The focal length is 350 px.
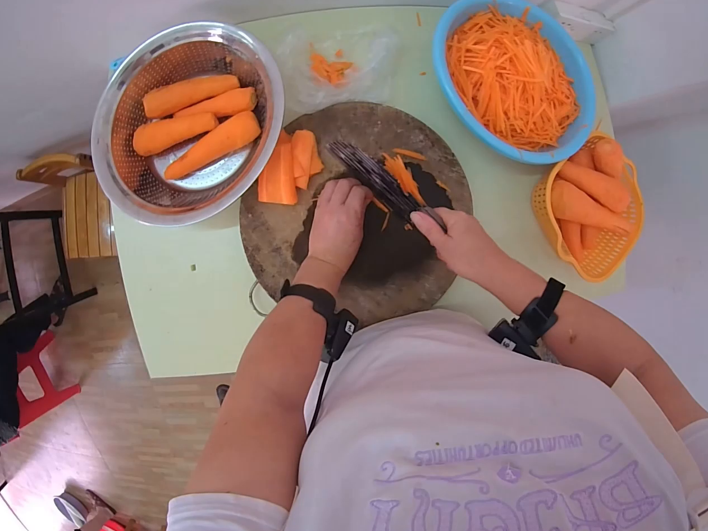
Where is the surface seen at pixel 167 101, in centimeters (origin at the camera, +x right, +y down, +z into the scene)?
(-28.9, -25.2, 43.1)

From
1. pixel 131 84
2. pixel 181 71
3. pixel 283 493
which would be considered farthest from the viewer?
pixel 181 71

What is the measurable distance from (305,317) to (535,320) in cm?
24.9

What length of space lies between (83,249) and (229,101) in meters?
0.87

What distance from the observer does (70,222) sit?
871mm

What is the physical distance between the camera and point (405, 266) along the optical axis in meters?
0.51

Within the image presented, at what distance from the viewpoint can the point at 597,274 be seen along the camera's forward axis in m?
0.49

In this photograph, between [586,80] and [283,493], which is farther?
[586,80]

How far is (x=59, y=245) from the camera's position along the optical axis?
937mm

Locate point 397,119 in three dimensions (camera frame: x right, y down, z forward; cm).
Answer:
(6.3, -21.3, 46.8)

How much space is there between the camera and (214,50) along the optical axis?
414 millimetres

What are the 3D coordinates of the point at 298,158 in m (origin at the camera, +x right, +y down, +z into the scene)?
(-0.076, -0.146, 0.451)

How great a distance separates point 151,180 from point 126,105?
13.4 cm

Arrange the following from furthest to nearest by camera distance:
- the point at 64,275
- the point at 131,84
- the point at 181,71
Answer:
the point at 64,275
the point at 181,71
the point at 131,84

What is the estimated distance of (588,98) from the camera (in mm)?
429

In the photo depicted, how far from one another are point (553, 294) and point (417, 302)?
0.711 ft

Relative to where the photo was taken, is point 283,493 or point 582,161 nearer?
point 283,493

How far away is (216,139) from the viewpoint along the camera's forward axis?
452 mm

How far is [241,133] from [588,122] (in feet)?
1.80

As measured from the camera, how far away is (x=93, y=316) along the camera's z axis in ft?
3.87

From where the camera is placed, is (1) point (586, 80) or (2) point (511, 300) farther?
(1) point (586, 80)

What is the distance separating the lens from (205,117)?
1.446ft

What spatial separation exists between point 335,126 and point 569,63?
0.42 meters
